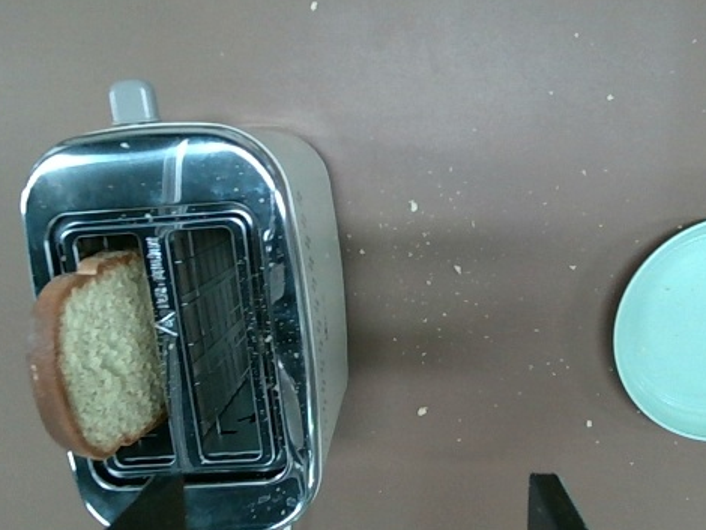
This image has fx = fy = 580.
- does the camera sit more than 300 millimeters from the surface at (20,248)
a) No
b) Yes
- b
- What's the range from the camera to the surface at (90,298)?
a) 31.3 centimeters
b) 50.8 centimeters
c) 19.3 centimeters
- a
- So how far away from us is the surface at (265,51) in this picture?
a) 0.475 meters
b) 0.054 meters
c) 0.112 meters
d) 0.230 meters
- a
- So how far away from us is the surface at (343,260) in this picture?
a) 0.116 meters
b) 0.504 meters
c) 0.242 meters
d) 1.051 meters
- b
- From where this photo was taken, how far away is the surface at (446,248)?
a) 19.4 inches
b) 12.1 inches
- a
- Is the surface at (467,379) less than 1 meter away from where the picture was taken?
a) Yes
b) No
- a
